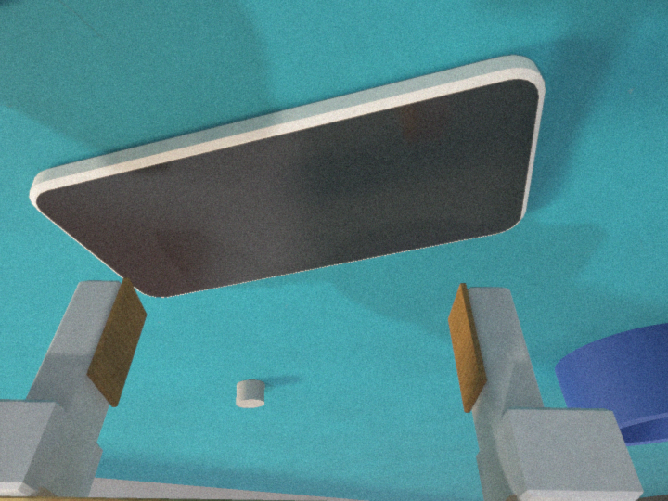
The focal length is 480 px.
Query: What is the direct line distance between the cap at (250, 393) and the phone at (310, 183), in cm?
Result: 19.6
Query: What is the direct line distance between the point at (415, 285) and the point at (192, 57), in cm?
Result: 13.9
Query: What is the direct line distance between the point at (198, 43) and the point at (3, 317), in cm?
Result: 17.2
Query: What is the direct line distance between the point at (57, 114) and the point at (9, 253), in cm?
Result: 7.6
